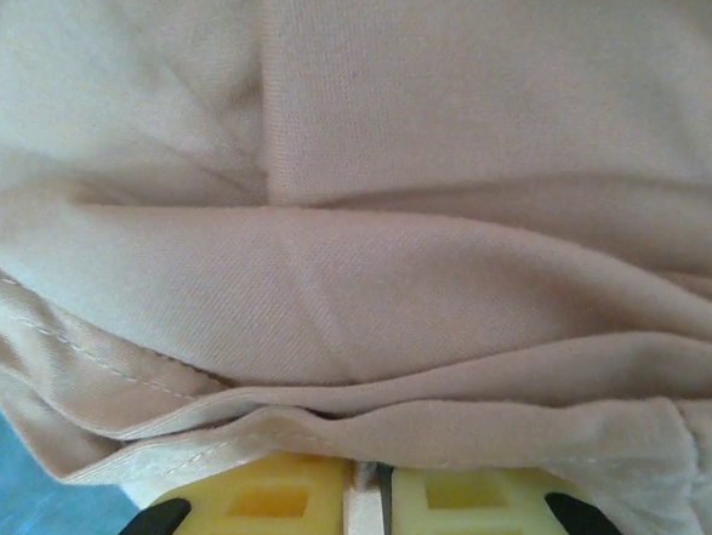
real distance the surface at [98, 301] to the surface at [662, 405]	91 mm
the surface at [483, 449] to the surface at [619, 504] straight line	30 mm
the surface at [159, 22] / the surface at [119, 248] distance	37 mm
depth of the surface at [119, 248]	78 mm
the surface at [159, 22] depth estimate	77 mm
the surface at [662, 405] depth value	70 mm
